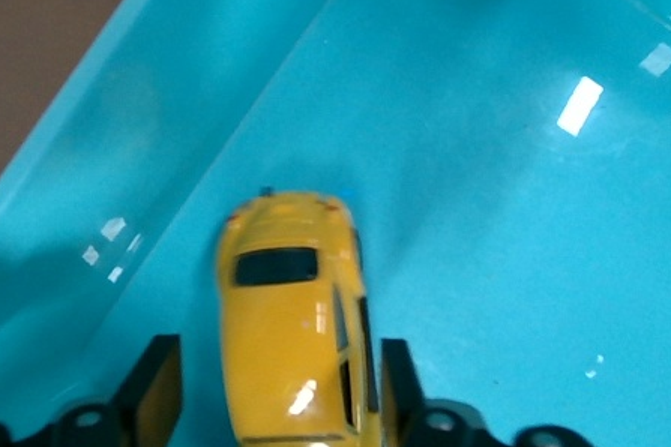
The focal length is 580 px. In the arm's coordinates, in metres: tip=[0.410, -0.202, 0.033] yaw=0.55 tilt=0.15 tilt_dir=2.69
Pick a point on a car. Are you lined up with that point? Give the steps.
Car: pixel (296, 357)
Spot straight below the gripper: (283, 368)
Gap right in the image ≈ 0.004 m
Gap up in the image ≈ 0.002 m
Image right, in the arm's axes = (cos(yaw), sin(yaw)) = (cos(0.55), sin(0.55)) = (0.853, 0.523)
Image up, in the arm's axes = (-sin(yaw), cos(yaw)) = (-0.523, 0.853)
Move = gap right · image right + gap up · image up = 0.004 · (0.853, 0.523) + 0.002 · (-0.523, 0.853) = (0.002, 0.004) m
Target = tip + move = (0.410, -0.202) + (0.002, 0.004) = (0.412, -0.198) m
Distance to move = √(0.002² + 0.004²) = 0.004 m
Lined up (within 0.02 m)? 0.004 < 0.02, so yes
